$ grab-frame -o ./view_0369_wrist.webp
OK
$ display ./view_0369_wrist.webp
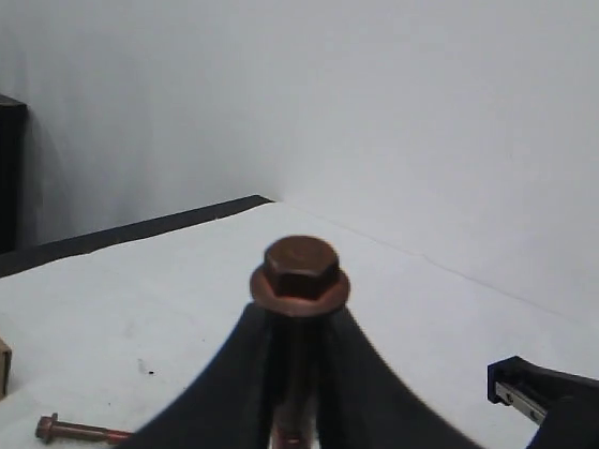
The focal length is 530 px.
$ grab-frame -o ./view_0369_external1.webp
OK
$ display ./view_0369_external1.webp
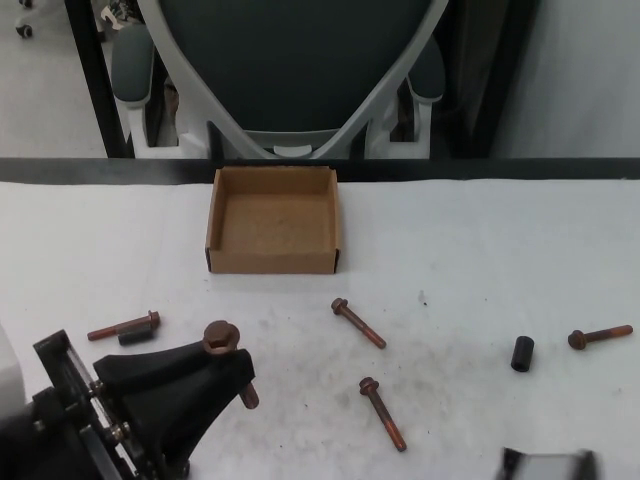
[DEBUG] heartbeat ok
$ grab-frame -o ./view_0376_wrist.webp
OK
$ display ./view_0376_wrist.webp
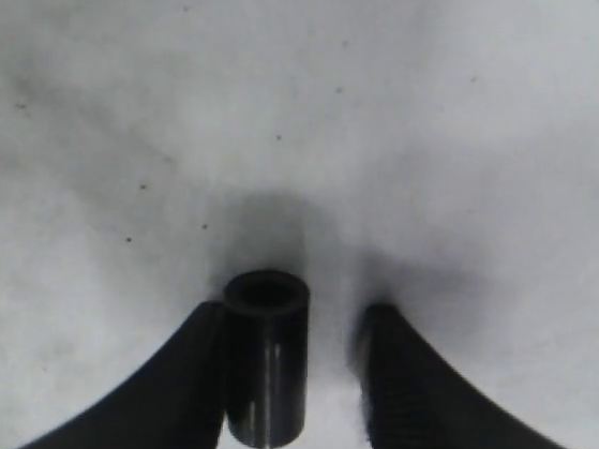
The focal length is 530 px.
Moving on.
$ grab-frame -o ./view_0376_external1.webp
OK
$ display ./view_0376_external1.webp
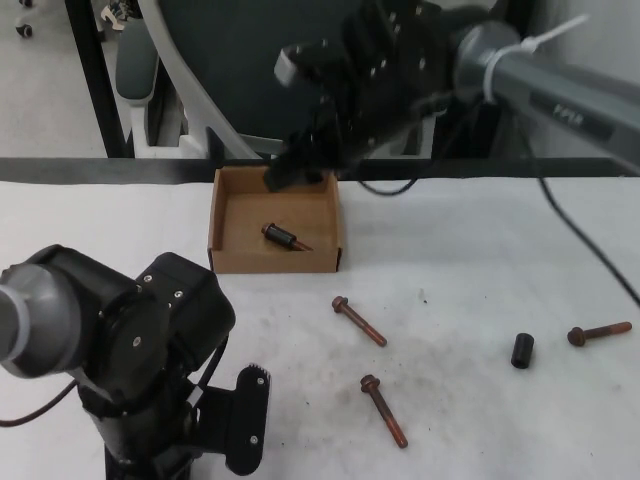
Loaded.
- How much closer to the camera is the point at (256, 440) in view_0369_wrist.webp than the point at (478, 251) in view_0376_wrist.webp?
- 0.025 m
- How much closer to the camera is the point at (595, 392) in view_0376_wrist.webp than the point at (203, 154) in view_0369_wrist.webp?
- 0.881 m
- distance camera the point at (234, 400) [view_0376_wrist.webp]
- 0.101 m
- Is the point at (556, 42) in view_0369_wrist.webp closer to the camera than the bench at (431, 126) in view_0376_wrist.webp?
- no
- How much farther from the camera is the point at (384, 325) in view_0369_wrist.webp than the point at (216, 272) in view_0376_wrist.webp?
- 0.482 m
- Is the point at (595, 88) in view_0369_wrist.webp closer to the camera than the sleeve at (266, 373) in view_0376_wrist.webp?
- no
